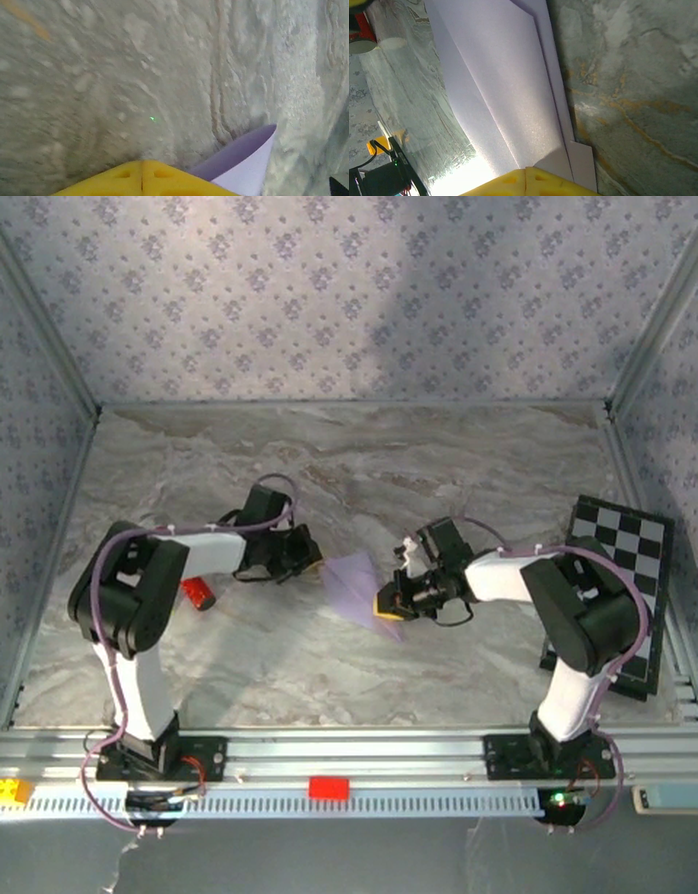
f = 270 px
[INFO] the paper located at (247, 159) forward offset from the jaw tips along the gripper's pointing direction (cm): 3
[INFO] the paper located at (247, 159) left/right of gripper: right
